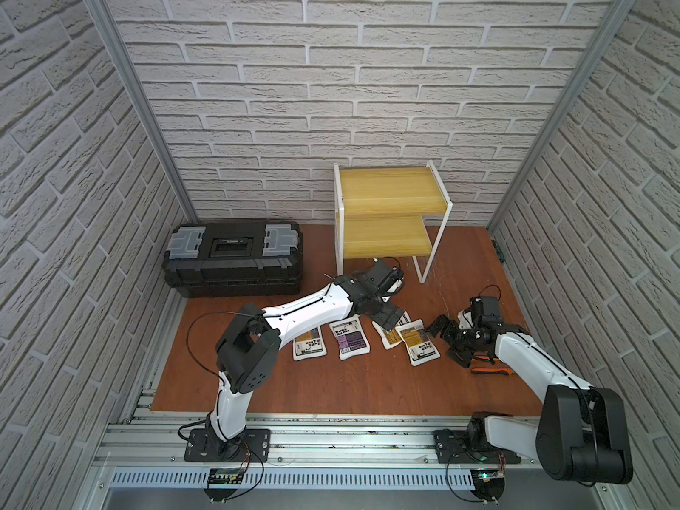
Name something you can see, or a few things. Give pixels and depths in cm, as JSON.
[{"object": "black plastic toolbox", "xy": [201, 259], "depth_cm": 90.4}]
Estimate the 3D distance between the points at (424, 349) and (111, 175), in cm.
96.5
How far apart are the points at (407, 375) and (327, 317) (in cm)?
43.0
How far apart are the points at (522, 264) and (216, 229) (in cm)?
104.1
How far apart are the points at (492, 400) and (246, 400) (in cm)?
66.0
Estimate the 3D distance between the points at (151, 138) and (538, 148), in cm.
119.9
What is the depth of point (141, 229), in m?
0.90
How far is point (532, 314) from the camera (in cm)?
102.0
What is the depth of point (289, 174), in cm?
108.7
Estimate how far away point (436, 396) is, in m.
0.84
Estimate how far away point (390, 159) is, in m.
1.04
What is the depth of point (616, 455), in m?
0.42
